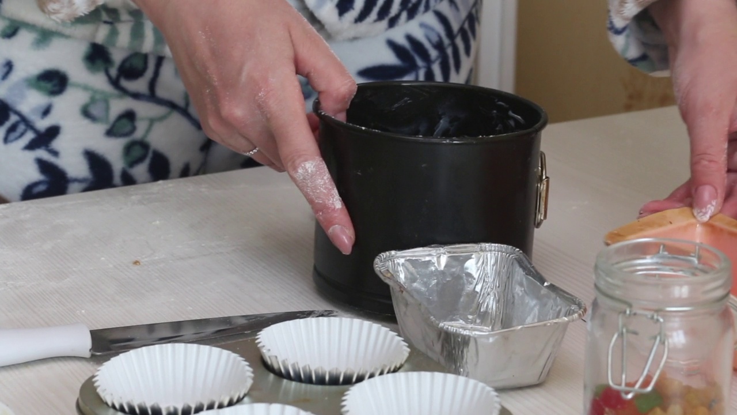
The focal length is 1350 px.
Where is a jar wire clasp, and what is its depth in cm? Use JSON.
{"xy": [623, 354], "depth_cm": 55.0}
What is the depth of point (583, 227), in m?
0.87
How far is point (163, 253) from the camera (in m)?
0.81
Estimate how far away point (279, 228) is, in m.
0.86
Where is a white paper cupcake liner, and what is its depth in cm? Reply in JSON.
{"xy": [331, 349], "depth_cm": 64.5}
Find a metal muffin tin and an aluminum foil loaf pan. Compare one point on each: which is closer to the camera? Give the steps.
Metal muffin tin: pixel (268, 384), depth ≈ 62.2 cm
Aluminum foil loaf pan: pixel (479, 310), depth ≈ 71.4 cm
Depths: 62.2 < 71.4
Answer: metal muffin tin
